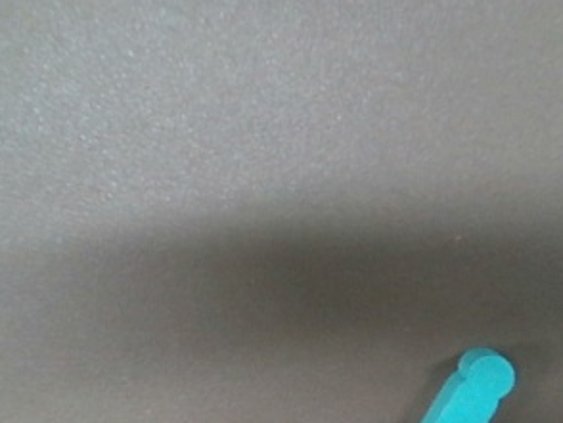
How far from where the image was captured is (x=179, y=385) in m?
0.147

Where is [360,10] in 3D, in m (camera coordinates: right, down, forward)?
(0.015, -0.038, 0.144)

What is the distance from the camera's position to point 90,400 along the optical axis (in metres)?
0.148

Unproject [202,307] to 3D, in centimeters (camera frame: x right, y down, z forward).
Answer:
(-1.6, 1.9, 14.7)

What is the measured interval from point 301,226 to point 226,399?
0.124 ft

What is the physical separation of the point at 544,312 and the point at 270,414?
2.30 inches

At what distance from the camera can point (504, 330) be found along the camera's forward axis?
146 mm

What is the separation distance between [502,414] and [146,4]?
10.7 cm

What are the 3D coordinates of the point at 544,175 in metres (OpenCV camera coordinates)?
(0.051, -0.007, 0.145)

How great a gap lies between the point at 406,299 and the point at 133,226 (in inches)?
2.20

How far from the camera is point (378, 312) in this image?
146 millimetres

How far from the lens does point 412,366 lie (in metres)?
0.147

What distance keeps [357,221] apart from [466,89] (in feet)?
0.107

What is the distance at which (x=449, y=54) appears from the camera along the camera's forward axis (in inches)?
5.68

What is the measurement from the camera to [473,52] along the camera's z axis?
0.144m

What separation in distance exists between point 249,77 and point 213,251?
34mm

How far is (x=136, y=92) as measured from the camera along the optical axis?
145 mm

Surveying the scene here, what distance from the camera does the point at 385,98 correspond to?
5.70 inches
